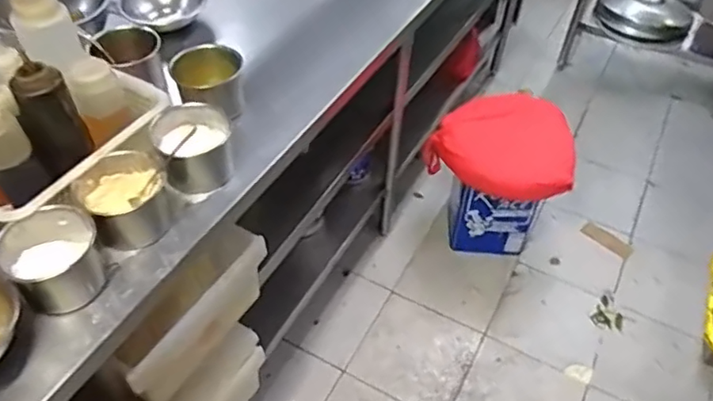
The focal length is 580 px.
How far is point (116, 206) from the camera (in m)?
0.805
